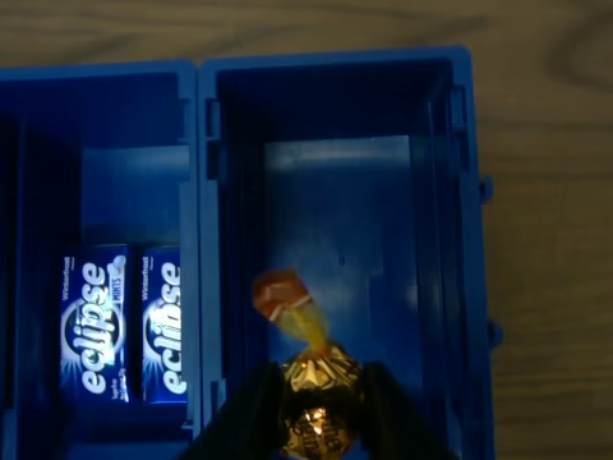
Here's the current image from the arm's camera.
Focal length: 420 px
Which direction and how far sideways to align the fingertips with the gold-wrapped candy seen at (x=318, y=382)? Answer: Something like 2 millimeters to the left.
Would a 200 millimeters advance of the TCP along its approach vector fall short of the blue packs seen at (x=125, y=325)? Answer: No.
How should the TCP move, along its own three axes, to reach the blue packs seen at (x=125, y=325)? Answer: The TCP reaches the blue packs seen at (x=125, y=325) after a tool-frame translation of 97 millimeters to the left, 56 millimeters down and 77 millimeters forward.
